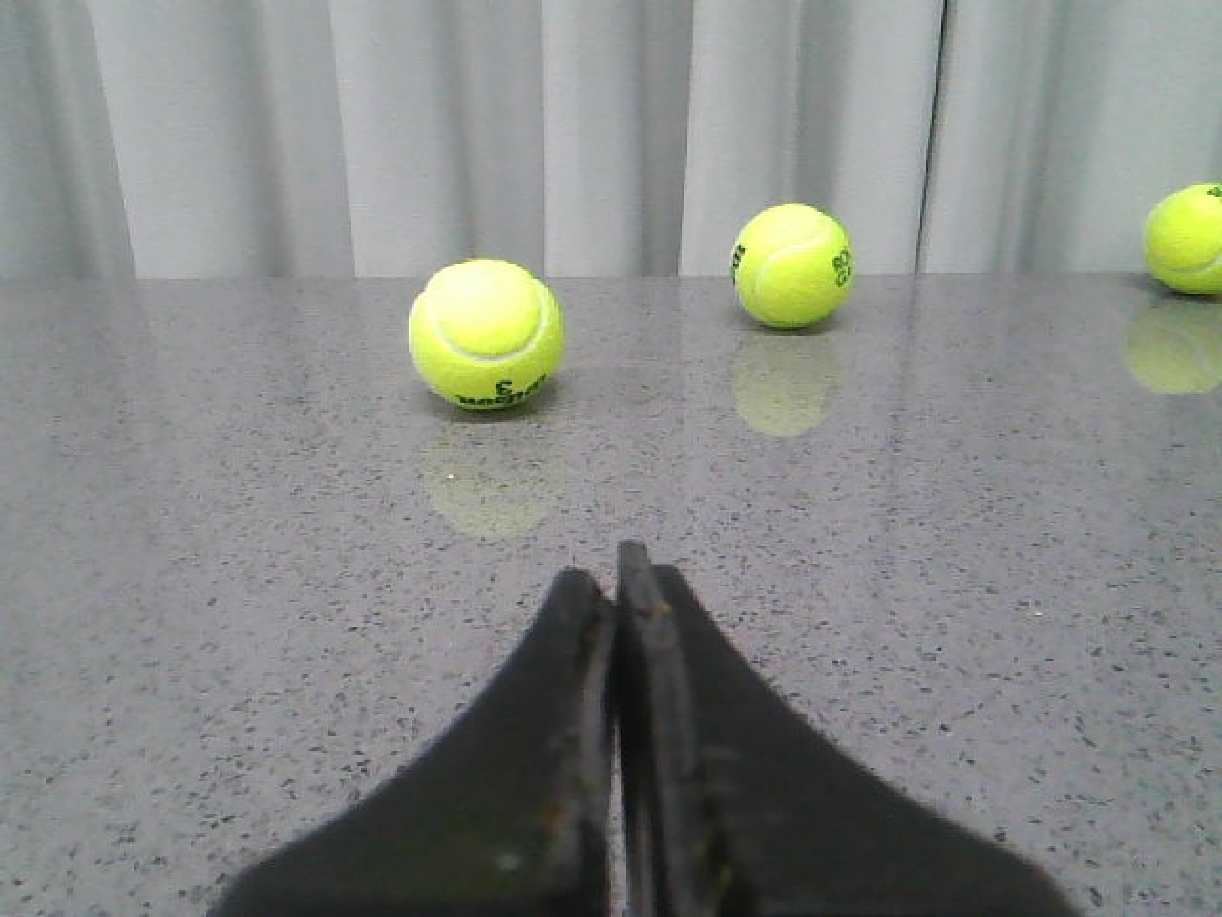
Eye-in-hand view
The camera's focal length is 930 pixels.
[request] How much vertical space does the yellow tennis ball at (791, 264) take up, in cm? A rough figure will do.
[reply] roughly 6 centimeters
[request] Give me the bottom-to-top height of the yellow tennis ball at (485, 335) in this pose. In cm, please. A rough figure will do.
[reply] roughly 7 centimeters
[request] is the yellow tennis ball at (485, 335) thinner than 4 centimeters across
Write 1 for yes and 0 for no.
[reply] 0
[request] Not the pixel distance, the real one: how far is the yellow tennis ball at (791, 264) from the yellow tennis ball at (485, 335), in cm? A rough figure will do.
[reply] roughly 19 centimeters
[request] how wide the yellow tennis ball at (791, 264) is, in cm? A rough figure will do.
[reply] roughly 6 centimeters
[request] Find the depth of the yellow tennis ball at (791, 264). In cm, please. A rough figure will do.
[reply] roughly 51 centimeters
